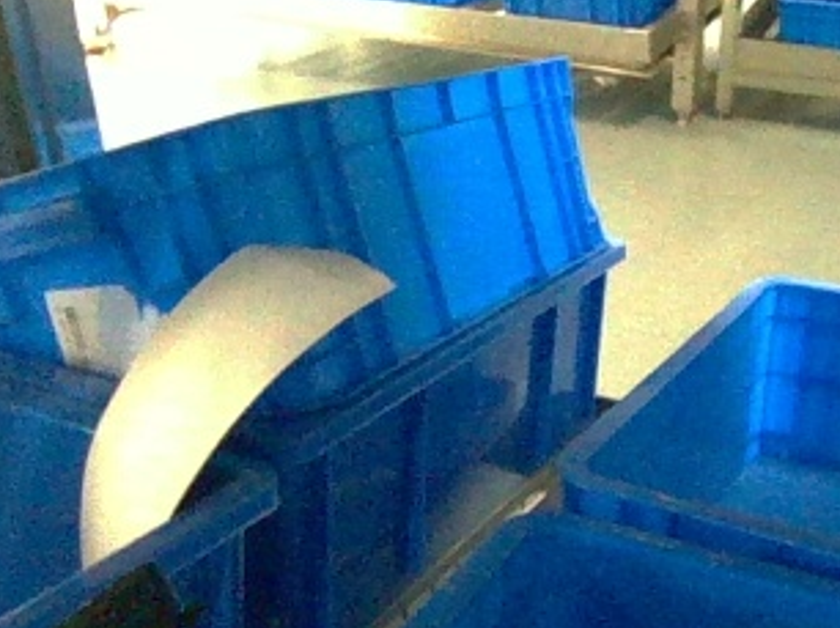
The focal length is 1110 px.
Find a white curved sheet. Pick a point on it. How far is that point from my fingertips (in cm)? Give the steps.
Where the fingertips would meet: at (660, 616), depth ≈ 10.0 cm
White curved sheet: at (220, 382), depth ≈ 49.2 cm
Forward = object depth − fingertip depth = 49.2 − 10.0 = 39.2 cm
Right of the fingertips ≈ -16.2 cm
Down from the fingertips ≈ -1.6 cm
Distance = √(forward² + right² + down²) = √(39.2² + (-16.2)² + (-1.6)²) = 42.4 cm
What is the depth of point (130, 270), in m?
0.606
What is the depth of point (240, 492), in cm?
50.2
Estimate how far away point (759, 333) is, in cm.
85.1
